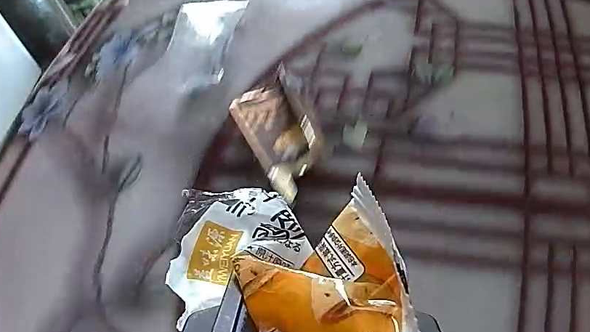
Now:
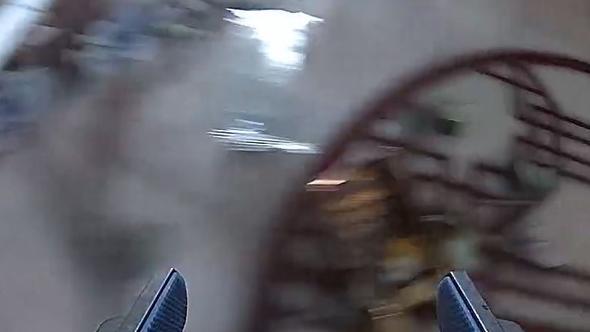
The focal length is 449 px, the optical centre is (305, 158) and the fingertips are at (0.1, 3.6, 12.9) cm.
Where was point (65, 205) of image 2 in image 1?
[78, 160]
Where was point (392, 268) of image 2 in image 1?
[283, 151]
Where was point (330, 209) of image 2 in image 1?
[240, 119]
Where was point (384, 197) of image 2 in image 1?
[279, 103]
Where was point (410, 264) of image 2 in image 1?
[297, 147]
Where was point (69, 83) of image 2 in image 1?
[82, 86]
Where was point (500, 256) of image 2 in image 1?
[392, 136]
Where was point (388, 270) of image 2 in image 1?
[280, 153]
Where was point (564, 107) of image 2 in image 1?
[467, 18]
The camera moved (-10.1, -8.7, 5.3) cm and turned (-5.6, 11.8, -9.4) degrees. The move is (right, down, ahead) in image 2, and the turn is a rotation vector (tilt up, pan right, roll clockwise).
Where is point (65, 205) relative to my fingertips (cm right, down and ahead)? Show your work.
Match in image 1: (78, 160)
Lens distortion: too large to triangulate
Estimated depth ≈ 21.5 cm
Right of the camera ≈ -12.8 cm
Down from the camera ≈ 2.5 cm
From the fingertips = (right, down, depth) - fingertips = (-12.8, 2.5, 21.5) - (0.1, 3.6, 12.9) = (-12.9, -1.1, 8.6) cm
Would closing now pinch that exact spot? no
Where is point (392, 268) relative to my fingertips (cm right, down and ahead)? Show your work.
Match in image 1: (283, 151)
Lens distortion: small
With the camera's turn undone = (283, 151) rotated by (5.6, -11.8, 9.4) degrees = (193, 95)
Disparity in x = 193 - 392 = -199 px
Pixels from centre = 193 - 305 = -112 px
Depth = (focal length · move right - pixels from centre · move ahead) / disparity = (449 · (-10.1) - (-112) · 5.3) / (-199) = (-4534.9 - (-593.6)) / (-199) = -3941.3 / (-199) = 19.8 cm
Right of the camera ≈ 3.9 cm
Down from the camera ≈ 5.0 cm
From the fingertips = (right, down, depth) - fingertips = (3.9, 5.0, 19.8) - (0.1, 3.6, 12.9) = (3.8, 1.4, 6.9) cm
Would closing now pinch that exact spot? no
